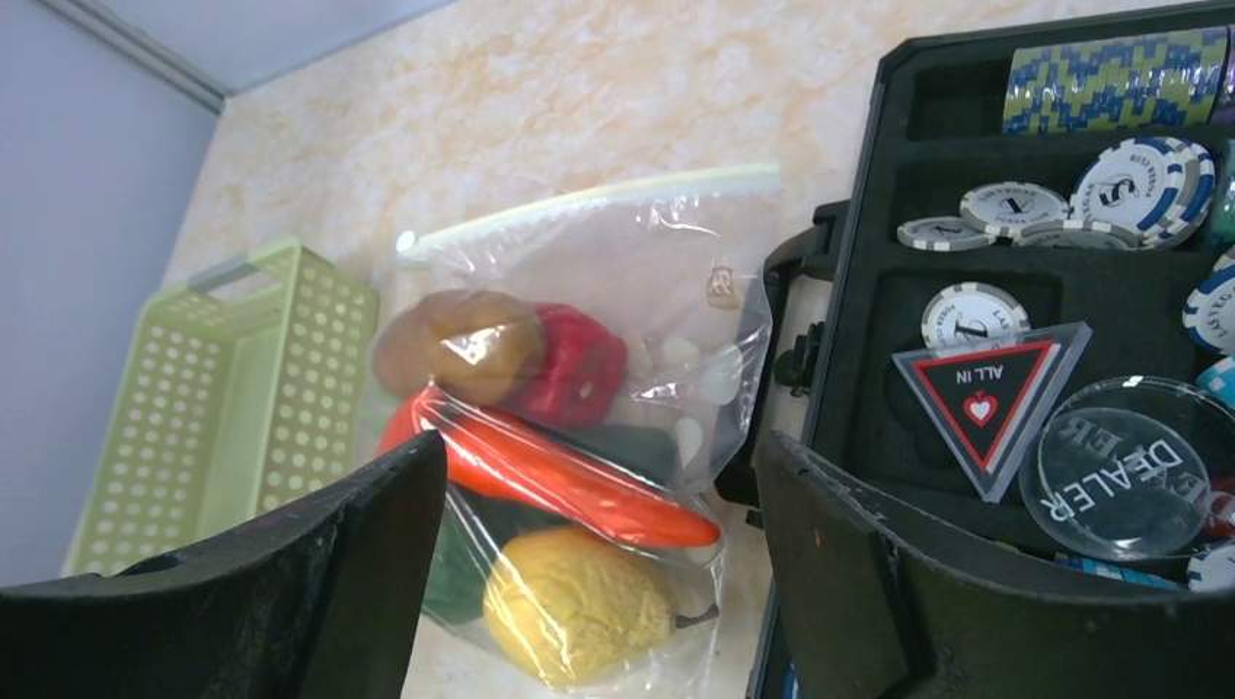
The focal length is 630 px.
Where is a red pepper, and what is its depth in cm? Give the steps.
Position in the image: (564, 399)
Edges: (556, 425), (587, 314)
Apparent size = √((587 − 556)² + (425 − 314)²) = 115 px
True size ≈ 5.9 cm
Distance = focal length × true size / apparent size = 630 × 5.9 / 115 = 32.3 cm
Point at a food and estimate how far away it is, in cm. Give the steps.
Position in the image: (580, 605)
Edges: (493, 638), (648, 561)
Apparent size = √((648 − 493)² + (638 − 561)²) = 173 px
True size ≈ 7.6 cm
Distance = focal length × true size / apparent size = 630 × 7.6 / 173 = 27.7 cm
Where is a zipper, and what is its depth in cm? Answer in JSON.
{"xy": [688, 181], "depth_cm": 30.4}
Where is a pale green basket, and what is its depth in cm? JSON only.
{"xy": [246, 370], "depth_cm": 57.3}
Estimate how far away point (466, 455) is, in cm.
28.4
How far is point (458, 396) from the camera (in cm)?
28.1
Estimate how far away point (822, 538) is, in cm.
10.4
